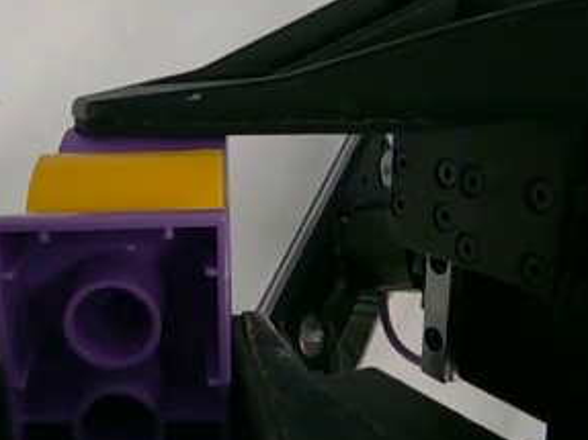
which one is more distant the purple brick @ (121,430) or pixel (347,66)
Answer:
Pixel (347,66)
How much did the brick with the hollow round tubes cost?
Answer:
The photo can't tell us what that brick cost.
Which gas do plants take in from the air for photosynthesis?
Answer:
Carbon dioxide
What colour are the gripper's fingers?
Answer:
Black
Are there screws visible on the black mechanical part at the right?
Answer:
Yes, several
